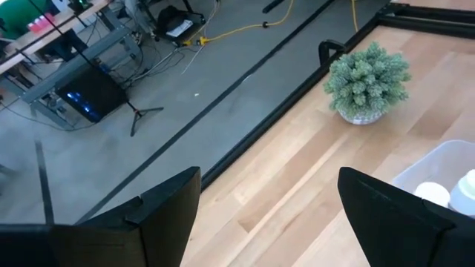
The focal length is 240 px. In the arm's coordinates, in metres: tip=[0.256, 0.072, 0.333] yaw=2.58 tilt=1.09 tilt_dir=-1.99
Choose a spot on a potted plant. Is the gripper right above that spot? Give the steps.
Potted plant: pixel (368, 73)
Spot straight below the gripper: below the picture
Gap right in the picture ≈ 0.167 m
Gap up in the picture ≈ 0.299 m
Picture right, in the arm's axes = (cos(yaw), sin(yaw)) = (cos(2.58), sin(2.58)) = (-0.846, 0.533)
Picture up, in the arm's axes = (-sin(yaw), cos(yaw)) = (-0.533, -0.846)
Move = gap right * picture right + gap up * picture up = 0.167 * (-0.846, 0.533) + 0.299 * (-0.533, -0.846) = (-0.301, -0.164) m
New position = tip + move = (0.256, 0.072) + (-0.301, -0.164) = (-0.045, -0.092) m
Distance to move = sqrt((-0.301)^2 + (-0.164)^2) = 0.343 m
Lined up (within 0.02 m)? 0.343 >= 0.02, so no
